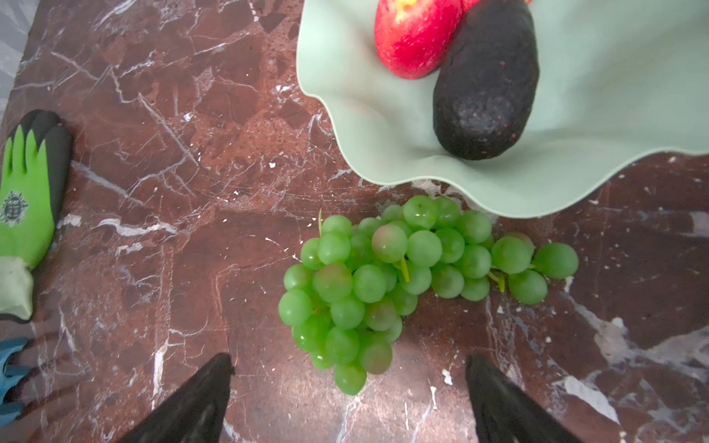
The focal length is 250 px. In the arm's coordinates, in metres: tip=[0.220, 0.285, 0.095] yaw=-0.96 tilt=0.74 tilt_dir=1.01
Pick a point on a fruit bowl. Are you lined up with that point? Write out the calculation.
Fruit bowl: pixel (621, 103)
Where the gripper would land if it went straight down: (370, 338)
Gap right in the image: about 0.136 m
Gap up in the image: about 0.115 m
Image right, in the arm's axes = (cos(yaw), sin(yaw)) = (cos(-0.96), sin(-0.96)) = (0.574, -0.819)
Image up, in the arm's axes = (-sin(yaw), cos(yaw)) = (0.819, 0.574)
Move = gap right * image right + gap up * image up = 0.136 * (0.574, -0.819) + 0.115 * (0.819, 0.574) = (0.172, -0.045) m
New position = tip + move = (0.220, 0.285) + (0.172, -0.045) = (0.392, 0.240) m
Length of the move = sqrt(0.172^2 + (-0.045)^2) = 0.178 m
Lined up (within 0.02 m)? 0.178 >= 0.02, so no
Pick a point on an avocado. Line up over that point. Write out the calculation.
Avocado: pixel (486, 85)
Where the gripper would land if it went straight down: (370, 338)
Gap right in the image: about 0.067 m
Gap up in the image: about 0.123 m
Image right, in the arm's axes = (cos(yaw), sin(yaw)) = (cos(-0.96), sin(-0.96)) = (0.574, -0.819)
Image up, in the arm's axes = (-sin(yaw), cos(yaw)) = (0.819, 0.574)
Move = gap right * image right + gap up * image up = 0.067 * (0.574, -0.819) + 0.123 * (0.819, 0.574) = (0.139, 0.016) m
New position = tip + move = (0.220, 0.285) + (0.139, 0.016) = (0.359, 0.301) m
Length of the move = sqrt(0.139^2 + 0.016^2) = 0.140 m
Lined up before the move (within 0.02 m)? 0.140 >= 0.02, so no
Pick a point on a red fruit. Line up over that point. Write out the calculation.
Red fruit: pixel (414, 25)
Where the gripper would land if it went straight down: (370, 338)
Gap right in the image: about 0.034 m
Gap up in the image: about 0.170 m
Image right, in the arm's axes = (cos(yaw), sin(yaw)) = (cos(-0.96), sin(-0.96)) = (0.574, -0.819)
Image up, in the arm's axes = (-sin(yaw), cos(yaw)) = (0.819, 0.574)
Move = gap right * image right + gap up * image up = 0.034 * (0.574, -0.819) + 0.170 * (0.819, 0.574) = (0.159, 0.070) m
New position = tip + move = (0.220, 0.285) + (0.159, 0.070) = (0.379, 0.355) m
Length of the move = sqrt(0.159^2 + 0.070^2) = 0.174 m
Lined up before the move (within 0.02 m)? 0.174 >= 0.02, so no
